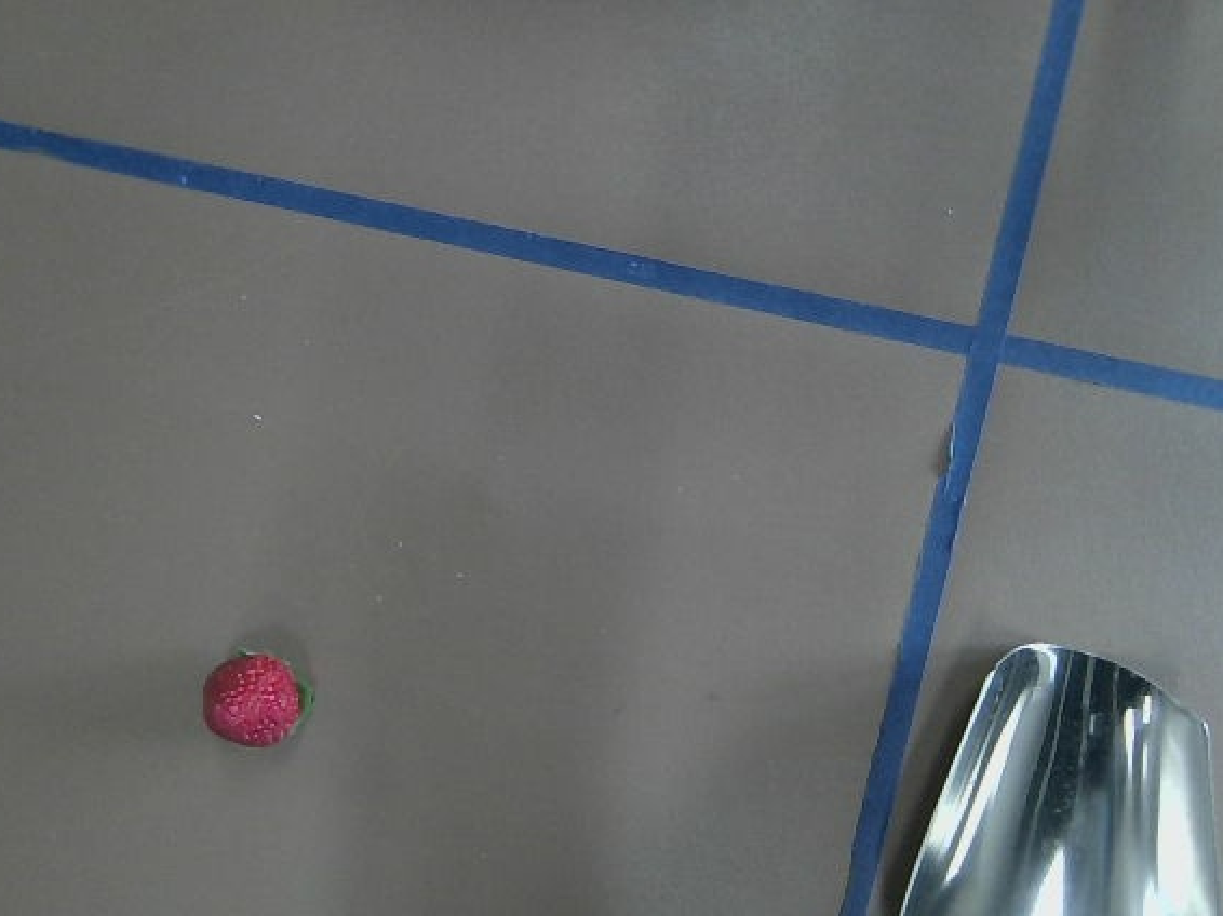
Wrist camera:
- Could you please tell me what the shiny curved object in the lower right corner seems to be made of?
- It seems to be made of polished metal.
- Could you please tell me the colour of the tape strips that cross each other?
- Blue
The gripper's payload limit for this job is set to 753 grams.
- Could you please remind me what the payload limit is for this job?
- 753 grams
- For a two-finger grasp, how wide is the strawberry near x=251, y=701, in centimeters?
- 3.3 cm
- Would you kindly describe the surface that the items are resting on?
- A plain, flat grey-brown surface
